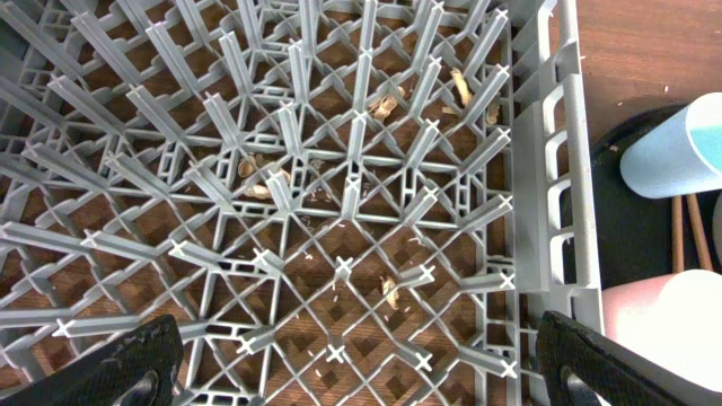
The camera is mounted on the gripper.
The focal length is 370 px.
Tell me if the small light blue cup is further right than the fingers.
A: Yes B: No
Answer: A
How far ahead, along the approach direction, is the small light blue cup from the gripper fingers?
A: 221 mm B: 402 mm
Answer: A
